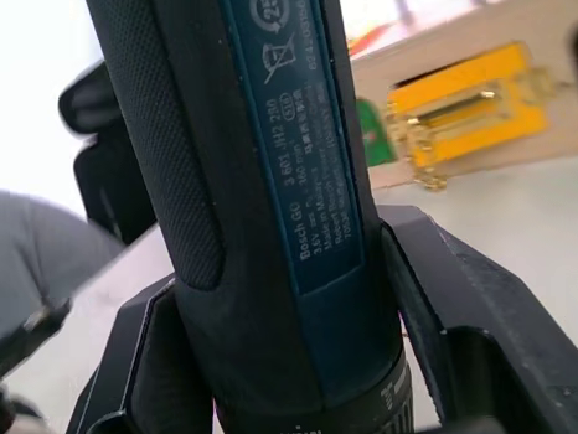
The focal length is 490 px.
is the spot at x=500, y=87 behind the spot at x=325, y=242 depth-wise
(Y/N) Y.
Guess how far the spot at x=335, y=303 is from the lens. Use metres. Depth: 0.071 meters.
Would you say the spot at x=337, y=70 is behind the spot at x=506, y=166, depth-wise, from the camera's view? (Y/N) N.
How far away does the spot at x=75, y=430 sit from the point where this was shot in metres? Estimated at 0.058 meters.
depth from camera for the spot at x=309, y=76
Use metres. It's roughly 0.062 meters from the lens.
